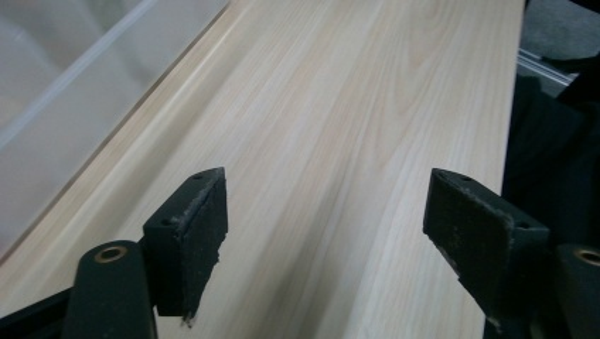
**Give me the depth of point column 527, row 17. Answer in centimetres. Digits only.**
123.8

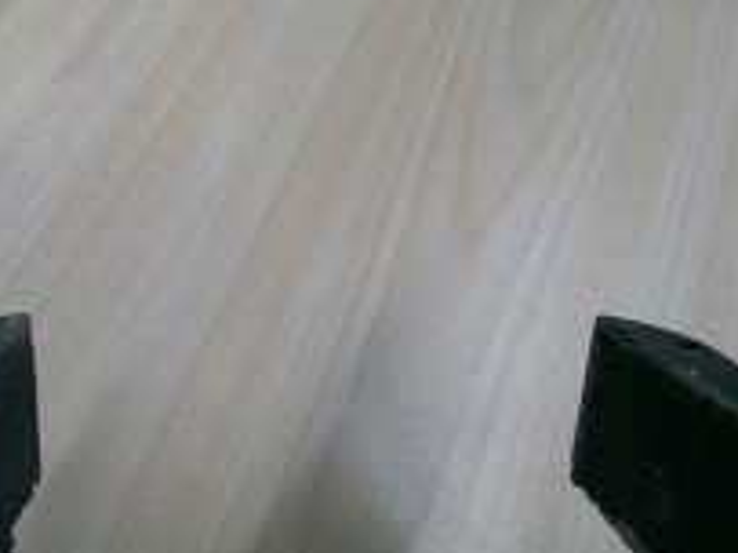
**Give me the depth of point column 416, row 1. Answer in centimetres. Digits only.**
17.7

